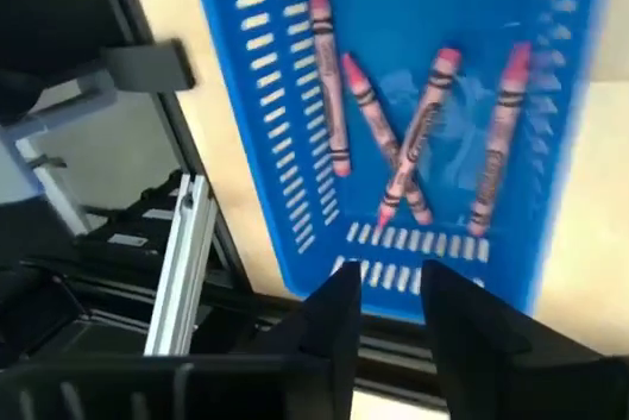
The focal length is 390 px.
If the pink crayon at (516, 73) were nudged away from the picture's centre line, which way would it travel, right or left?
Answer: Right.
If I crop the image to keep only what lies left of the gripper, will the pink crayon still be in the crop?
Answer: No.
